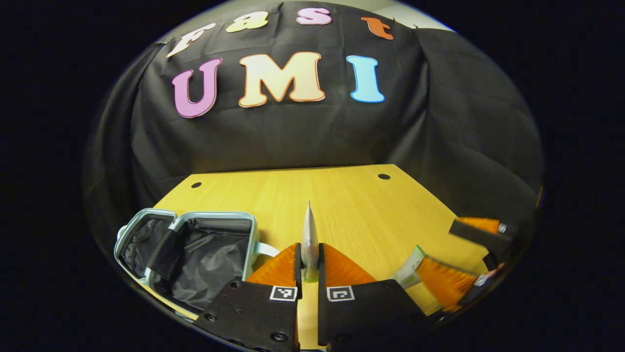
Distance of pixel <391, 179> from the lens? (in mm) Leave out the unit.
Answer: 609
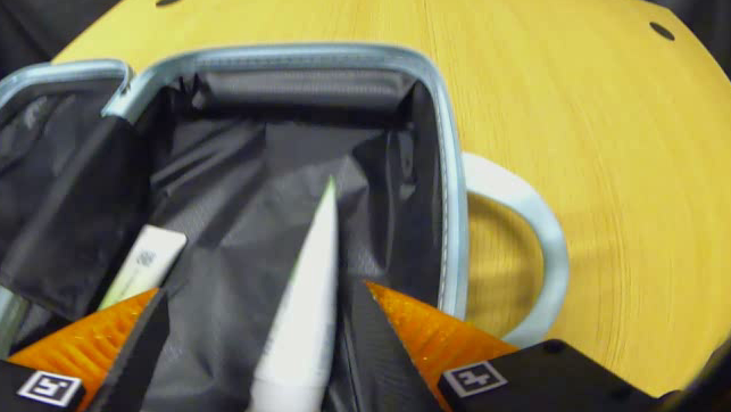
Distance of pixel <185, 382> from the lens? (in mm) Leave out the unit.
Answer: 184
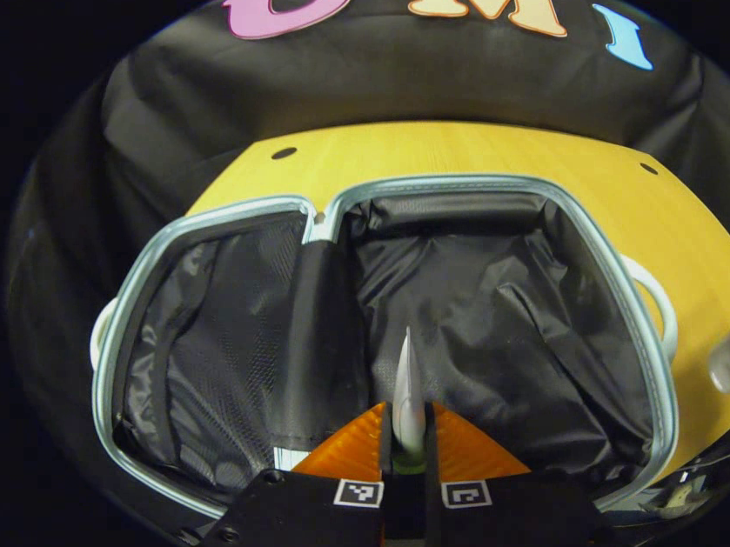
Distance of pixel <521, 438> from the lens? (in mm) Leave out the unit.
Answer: 130
